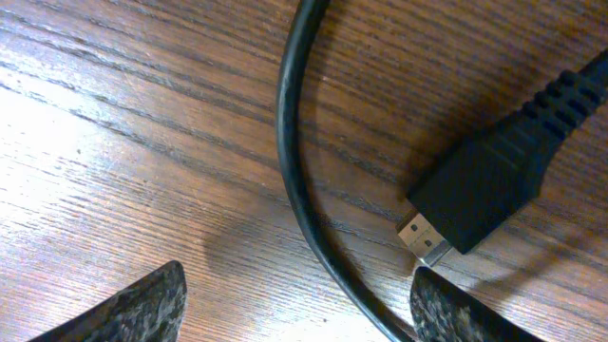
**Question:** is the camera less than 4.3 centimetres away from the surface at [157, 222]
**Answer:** no

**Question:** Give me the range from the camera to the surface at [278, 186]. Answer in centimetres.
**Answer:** around 8.9 centimetres

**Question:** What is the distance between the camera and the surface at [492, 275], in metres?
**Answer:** around 0.101 metres

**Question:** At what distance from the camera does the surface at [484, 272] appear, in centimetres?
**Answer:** around 10.1 centimetres

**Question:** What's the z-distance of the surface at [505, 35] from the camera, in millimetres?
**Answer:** around 69 millimetres

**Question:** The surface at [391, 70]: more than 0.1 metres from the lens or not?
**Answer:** no

